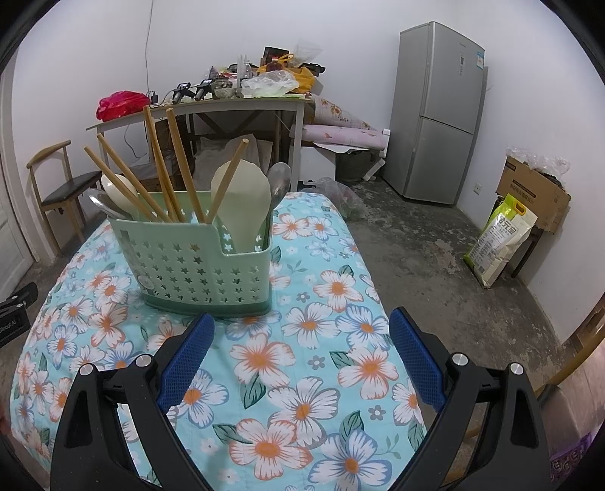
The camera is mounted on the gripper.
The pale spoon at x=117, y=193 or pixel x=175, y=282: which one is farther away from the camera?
pixel x=175, y=282
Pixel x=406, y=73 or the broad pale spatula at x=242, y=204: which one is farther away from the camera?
pixel x=406, y=73
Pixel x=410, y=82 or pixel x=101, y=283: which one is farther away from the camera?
pixel x=410, y=82
